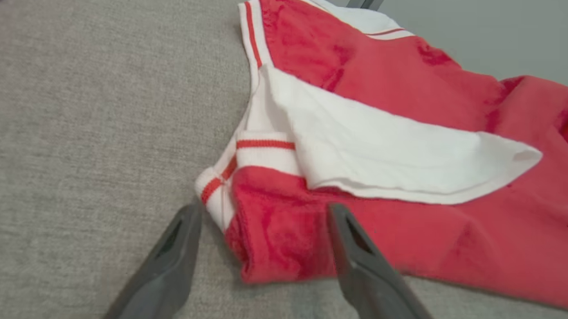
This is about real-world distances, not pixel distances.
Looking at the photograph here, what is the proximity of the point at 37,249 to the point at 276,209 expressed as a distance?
73 millimetres

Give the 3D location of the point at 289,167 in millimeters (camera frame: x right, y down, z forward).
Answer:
(2, 3, 118)

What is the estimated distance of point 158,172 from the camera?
115mm

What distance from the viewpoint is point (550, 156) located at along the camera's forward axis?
266 mm

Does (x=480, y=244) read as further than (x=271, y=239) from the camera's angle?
Yes

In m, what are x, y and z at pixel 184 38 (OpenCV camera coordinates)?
(-0.054, -0.066, 0.177)

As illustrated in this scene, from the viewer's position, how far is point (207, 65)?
0.17 m

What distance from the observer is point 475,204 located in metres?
0.17

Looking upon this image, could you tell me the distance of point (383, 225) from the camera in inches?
4.88

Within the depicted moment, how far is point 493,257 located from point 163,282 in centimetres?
14.9

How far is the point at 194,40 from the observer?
0.18 m

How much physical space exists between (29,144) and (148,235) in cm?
5.1

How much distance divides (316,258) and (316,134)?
4.7cm

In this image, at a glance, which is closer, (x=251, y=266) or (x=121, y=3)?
(x=251, y=266)

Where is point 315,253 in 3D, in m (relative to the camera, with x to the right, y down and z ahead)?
(0.011, 0.033, 0.109)

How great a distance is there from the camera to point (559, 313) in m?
0.17

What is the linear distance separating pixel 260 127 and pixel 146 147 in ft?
0.15

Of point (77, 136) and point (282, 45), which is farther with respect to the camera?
point (282, 45)

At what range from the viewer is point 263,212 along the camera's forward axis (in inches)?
4.19

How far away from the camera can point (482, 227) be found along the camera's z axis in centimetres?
16.1

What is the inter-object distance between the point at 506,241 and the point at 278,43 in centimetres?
17.1

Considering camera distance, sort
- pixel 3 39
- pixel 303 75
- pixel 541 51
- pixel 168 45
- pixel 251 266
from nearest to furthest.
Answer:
1. pixel 251 266
2. pixel 3 39
3. pixel 168 45
4. pixel 303 75
5. pixel 541 51

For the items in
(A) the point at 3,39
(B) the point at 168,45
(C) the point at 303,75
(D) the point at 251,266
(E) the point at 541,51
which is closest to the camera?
(D) the point at 251,266
